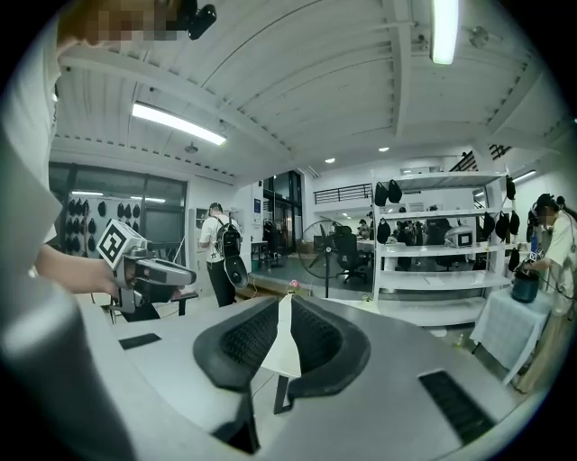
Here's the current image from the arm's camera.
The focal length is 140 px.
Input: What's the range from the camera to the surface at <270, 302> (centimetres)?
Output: 9.7 cm.
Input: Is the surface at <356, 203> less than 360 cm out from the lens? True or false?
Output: False.
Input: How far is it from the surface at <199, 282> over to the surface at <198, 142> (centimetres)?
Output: 246.2 cm.
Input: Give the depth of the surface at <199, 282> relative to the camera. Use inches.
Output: 87.0 in.
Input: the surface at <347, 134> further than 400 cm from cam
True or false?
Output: False.
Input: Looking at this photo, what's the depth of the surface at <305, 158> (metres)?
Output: 2.378 m.
